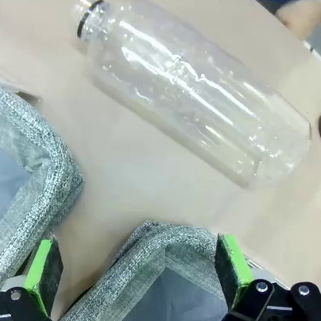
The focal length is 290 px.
**For the log: distance between the Can bin at [154, 238] and the spot at pixel [291, 68], in centimetres? No need to be exact. Number only.**
29

**Is the Can bin at [154, 238] further back in the scene than the spot at pixel [282, 244]? Write 1 for yes and 0 for no.**
0

**What's the depth of the spot at pixel [155, 195] in this frame, in centimetres? No need to be exact. Number only.**
26

**Camera distance of the spot at pixel [206, 133], in centimetres? No need to be exact. Number only.**
27

**Could you estimate how far the spot at pixel [4, 221] is from the camera, in centimetres? No need to be exact. Number only.**
21

**Tell me the distance from the viewpoint to the spot at pixel [291, 68]. (Unit: centimetres) No need to be exact. Number only.**
33

**What distance is the spot at pixel [274, 308] from the camera at, in centimetres? No need to be exact. Number only.**
9

**Is the camera more than 50 centimeters away from the spot at pixel [102, 253]? Write 1 for yes and 0 for no.**
0

